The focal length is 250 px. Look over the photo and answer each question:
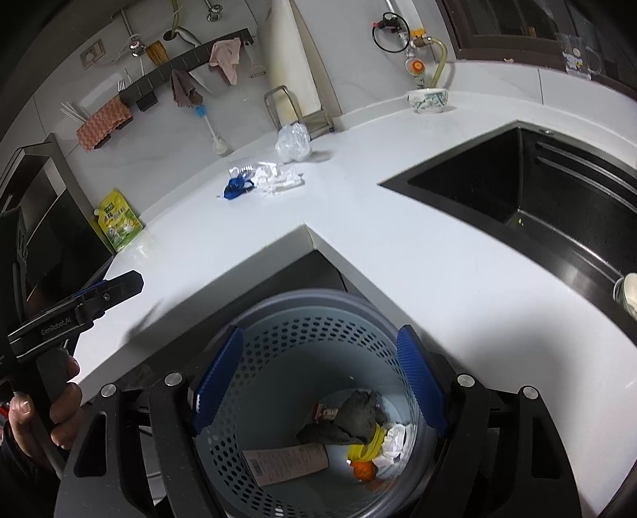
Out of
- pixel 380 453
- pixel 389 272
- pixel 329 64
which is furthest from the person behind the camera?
pixel 329 64

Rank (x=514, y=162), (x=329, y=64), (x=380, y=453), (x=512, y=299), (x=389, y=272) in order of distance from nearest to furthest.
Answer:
1. (x=512, y=299)
2. (x=389, y=272)
3. (x=380, y=453)
4. (x=514, y=162)
5. (x=329, y=64)

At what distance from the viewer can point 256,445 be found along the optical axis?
10.58 inches

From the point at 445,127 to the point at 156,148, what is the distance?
0.770m

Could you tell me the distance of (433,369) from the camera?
3.02 inches

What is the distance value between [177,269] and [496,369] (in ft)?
1.167

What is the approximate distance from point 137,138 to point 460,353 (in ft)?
2.857

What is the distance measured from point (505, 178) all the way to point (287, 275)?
0.429 metres

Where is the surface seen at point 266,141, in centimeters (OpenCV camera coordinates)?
(-17.1, -38.7, 72.9)

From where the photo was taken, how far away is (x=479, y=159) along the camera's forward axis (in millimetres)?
295

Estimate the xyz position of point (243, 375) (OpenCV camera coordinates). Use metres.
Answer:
(-0.104, 0.158, 0.298)

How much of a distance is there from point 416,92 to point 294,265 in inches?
22.36

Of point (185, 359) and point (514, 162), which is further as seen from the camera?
point (514, 162)

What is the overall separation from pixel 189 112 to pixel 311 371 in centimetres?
76.4

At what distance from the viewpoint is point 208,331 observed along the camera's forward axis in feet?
0.902

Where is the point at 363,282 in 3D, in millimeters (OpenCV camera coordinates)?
(35, 18, 189)

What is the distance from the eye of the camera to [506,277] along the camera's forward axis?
12.6cm

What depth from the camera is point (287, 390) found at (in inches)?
14.01

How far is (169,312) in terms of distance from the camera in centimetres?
23.2

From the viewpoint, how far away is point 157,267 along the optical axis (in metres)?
0.339

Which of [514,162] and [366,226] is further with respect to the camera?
[514,162]

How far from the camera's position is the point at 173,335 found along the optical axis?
24.6 centimetres

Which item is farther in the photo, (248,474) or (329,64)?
(329,64)
